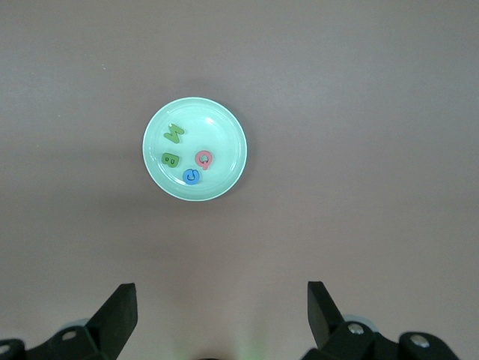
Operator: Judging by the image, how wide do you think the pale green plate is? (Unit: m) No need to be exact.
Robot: 0.20 m wide.
